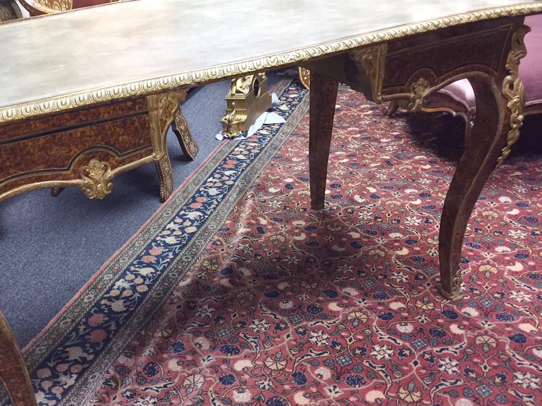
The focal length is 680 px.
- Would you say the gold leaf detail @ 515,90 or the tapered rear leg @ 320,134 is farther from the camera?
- The tapered rear leg is further.
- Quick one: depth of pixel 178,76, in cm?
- The camera is 128.0 centimeters from pixel 178,76.
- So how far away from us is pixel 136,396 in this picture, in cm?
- Approximately 170.7 centimeters.
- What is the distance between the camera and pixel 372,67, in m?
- I'd estimate 1.470 meters.
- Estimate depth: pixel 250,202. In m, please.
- Pixel 250,202 sits about 2.504 meters away.
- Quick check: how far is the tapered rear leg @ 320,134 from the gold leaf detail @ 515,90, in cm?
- It's about 69.4 centimeters.
